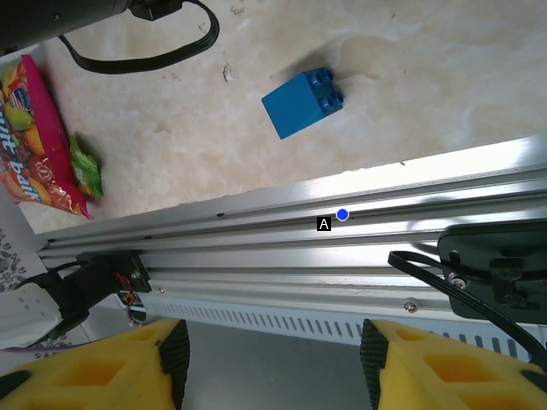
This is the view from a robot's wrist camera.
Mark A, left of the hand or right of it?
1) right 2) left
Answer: 1)
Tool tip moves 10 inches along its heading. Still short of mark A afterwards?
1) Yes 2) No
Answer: 2)
